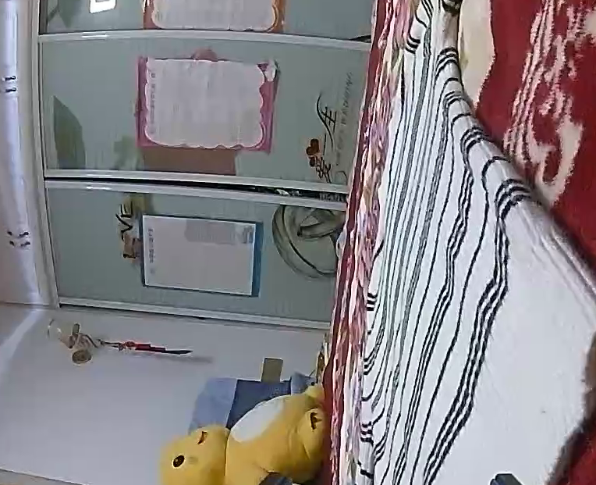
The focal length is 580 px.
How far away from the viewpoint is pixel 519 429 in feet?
0.66

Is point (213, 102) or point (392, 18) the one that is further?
point (213, 102)

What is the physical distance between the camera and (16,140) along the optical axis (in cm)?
275.6

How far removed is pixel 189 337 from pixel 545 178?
9.391 feet

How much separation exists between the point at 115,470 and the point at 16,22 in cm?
211.6

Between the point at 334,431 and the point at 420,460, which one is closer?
the point at 420,460

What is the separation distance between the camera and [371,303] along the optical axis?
0.82m

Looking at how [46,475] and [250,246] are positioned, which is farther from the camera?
[250,246]

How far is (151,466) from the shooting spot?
219.3 centimetres

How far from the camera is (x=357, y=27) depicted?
2469mm

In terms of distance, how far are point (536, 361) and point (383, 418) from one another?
378 millimetres

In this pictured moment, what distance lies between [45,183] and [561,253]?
307.5cm

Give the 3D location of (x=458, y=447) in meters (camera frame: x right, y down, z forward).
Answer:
(0.082, 0.106, 0.280)

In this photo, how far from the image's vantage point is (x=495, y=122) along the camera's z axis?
0.33 meters

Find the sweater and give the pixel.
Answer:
[455, 323]

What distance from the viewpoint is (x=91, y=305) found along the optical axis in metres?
3.16

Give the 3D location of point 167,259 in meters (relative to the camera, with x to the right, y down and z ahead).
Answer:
(-0.693, 0.075, 3.047)

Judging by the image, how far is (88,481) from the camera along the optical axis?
2089 millimetres
